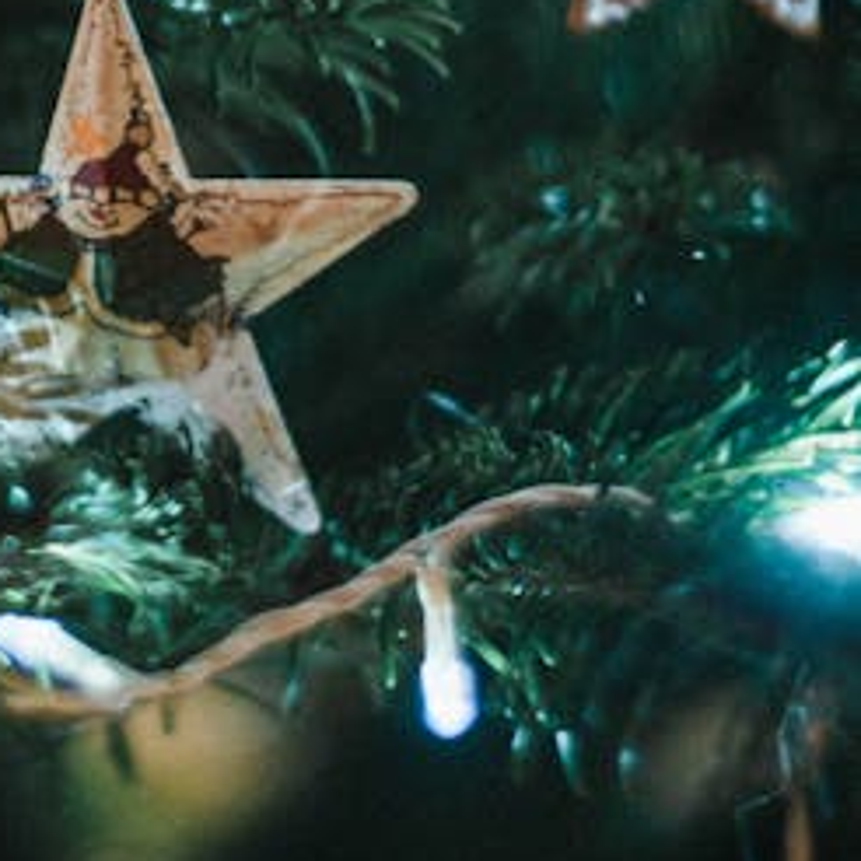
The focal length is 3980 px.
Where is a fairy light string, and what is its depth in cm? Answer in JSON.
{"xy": [316, 607], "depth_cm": 58.5}
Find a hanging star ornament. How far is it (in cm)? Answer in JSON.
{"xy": [127, 260], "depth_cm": 66.2}
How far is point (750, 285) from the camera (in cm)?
73.4
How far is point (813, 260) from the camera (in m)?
0.722
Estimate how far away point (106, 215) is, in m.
0.661
